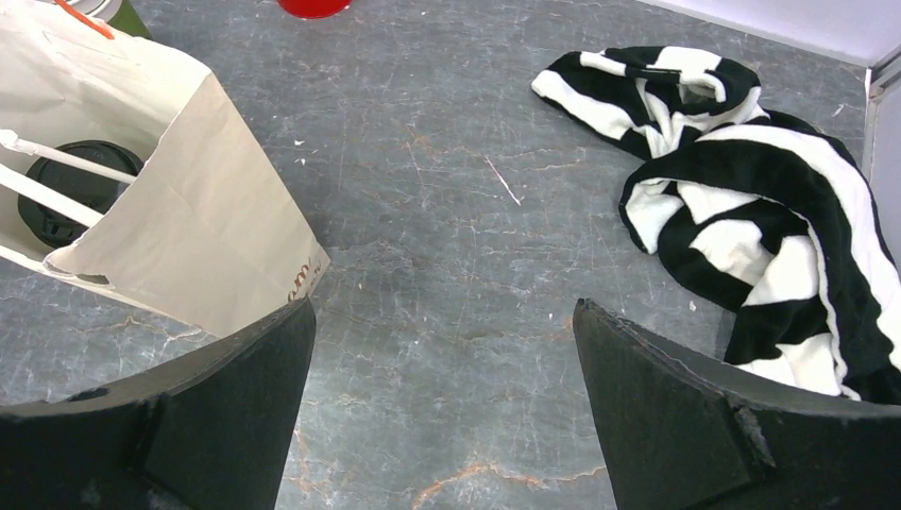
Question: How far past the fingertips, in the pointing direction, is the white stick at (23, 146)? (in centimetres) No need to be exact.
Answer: About 13cm.

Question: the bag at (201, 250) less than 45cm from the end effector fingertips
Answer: Yes

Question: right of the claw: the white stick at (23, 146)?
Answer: No

